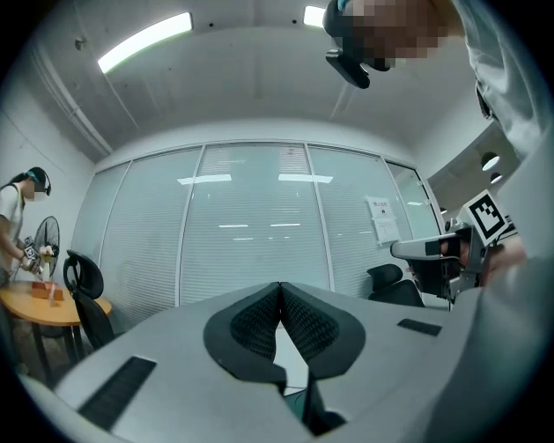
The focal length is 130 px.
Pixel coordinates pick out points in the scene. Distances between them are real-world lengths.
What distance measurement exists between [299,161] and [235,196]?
28.92 inches

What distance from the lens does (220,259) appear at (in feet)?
2.96

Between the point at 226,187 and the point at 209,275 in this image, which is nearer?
the point at 209,275

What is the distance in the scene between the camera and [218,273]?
866 mm

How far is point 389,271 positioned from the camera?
831 mm

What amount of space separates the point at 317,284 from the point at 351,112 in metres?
2.74

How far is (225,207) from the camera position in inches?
40.84

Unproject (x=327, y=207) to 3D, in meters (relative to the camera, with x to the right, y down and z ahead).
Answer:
(0.439, -0.123, 1.113)

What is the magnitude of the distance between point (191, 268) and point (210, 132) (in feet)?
4.96

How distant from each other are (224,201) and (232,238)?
0.33 m

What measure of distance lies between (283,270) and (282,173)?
2.812 feet

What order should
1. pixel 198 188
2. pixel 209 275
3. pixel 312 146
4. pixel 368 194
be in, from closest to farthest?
1. pixel 209 275
2. pixel 198 188
3. pixel 368 194
4. pixel 312 146

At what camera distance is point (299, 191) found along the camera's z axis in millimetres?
1142

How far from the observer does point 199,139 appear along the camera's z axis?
128.3 cm

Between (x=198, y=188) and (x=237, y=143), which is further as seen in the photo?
(x=237, y=143)

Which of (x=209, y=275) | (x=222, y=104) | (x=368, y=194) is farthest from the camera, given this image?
(x=222, y=104)

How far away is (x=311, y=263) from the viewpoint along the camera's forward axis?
3.081 ft

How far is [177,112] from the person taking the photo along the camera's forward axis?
152.2cm

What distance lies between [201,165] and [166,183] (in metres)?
0.40

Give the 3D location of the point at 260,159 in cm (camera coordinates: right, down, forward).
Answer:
(-16.7, -61.2, 123.8)

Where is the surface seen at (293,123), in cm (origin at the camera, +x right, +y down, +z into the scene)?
(21.8, -129.6, 150.9)

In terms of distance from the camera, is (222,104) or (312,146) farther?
(222,104)

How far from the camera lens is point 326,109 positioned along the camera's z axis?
5.636 feet
